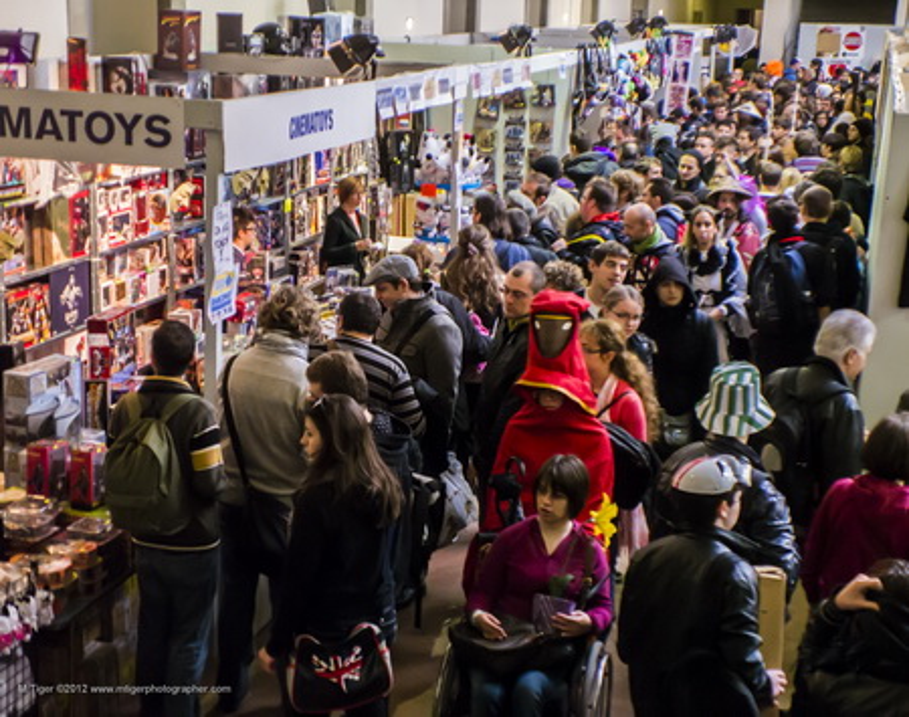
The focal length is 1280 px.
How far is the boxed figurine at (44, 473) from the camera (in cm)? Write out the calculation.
Opposite edges: (47, 439), (47, 497)
True size ≈ 20.3 cm
Size in pixels = 497 − 439 = 58 px
Distance = focal length × true size / size in pixels = 1280 × 20.3 / 58 = 448.0 cm
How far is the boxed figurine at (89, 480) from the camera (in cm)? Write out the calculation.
Opposite edges: (88, 442), (84, 510)
True size ≈ 24.3 cm
Size in pixels = √((88 − 84)² + (510 − 442)²) = 68 px
Distance = focal length × true size / size in pixels = 1280 × 24.3 / 68 = 457.4 cm
